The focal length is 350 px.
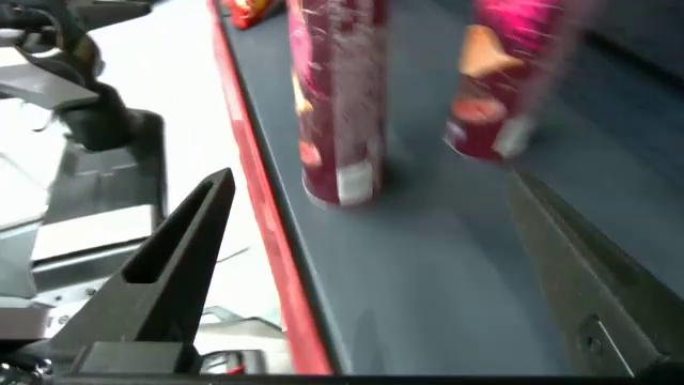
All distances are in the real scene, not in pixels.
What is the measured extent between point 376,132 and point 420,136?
9.3cm

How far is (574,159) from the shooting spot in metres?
0.301

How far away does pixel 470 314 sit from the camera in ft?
0.711

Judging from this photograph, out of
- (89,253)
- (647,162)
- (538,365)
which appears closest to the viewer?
(538,365)

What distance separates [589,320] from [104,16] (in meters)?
0.479

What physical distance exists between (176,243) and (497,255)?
0.216 m

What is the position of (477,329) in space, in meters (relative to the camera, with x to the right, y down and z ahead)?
(0.083, 0.085, 0.211)

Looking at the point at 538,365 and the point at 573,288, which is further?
the point at 538,365

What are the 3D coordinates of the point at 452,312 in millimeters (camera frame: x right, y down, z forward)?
(70, 76, 217)

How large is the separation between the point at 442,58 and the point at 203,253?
375 mm

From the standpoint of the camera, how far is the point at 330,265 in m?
0.236

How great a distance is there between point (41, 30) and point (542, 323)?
1.852 feet

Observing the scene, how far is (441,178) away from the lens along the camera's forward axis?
0.937ft

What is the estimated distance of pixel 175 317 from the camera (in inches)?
3.24

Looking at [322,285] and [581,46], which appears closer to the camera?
[322,285]

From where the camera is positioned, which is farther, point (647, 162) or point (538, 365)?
point (647, 162)

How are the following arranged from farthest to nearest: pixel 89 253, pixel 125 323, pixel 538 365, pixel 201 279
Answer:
pixel 89 253 → pixel 538 365 → pixel 201 279 → pixel 125 323

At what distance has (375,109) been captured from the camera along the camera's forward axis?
0.729 feet

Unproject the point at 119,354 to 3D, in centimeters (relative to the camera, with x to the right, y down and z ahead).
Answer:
(-4.1, 3.0, 6.3)

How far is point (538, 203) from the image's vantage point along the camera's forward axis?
101mm

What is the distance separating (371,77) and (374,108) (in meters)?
0.024

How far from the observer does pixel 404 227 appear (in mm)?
256

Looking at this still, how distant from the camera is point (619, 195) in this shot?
0.277 metres
